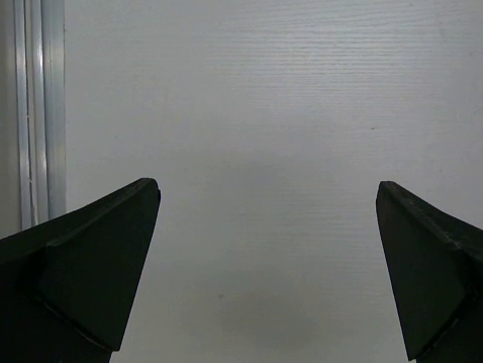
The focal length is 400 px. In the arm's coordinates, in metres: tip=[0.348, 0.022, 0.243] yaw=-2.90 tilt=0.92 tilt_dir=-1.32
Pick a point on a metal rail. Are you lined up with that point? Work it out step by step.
Metal rail: at (39, 61)
Spot straight below the gripper: (278, 170)
Gap right in the image ≈ -0.242 m
Gap up in the image ≈ 0.110 m
Image right, in the arm's axes = (cos(yaw), sin(yaw)) = (cos(-2.90), sin(-2.90)) = (-0.971, -0.239)
Image up, in the arm's axes = (-sin(yaw), cos(yaw)) = (0.239, -0.971)
Move = gap right * image right + gap up * image up = -0.242 * (-0.971, -0.239) + 0.110 * (0.239, -0.971) = (0.261, -0.049) m
Goal = tip + move = (0.348, 0.022) + (0.261, -0.049) = (0.609, -0.027) m
Distance to move = sqrt(0.261^2 + (-0.049)^2) = 0.266 m
Lined up (within 0.02 m)? 0.266 >= 0.02, so no
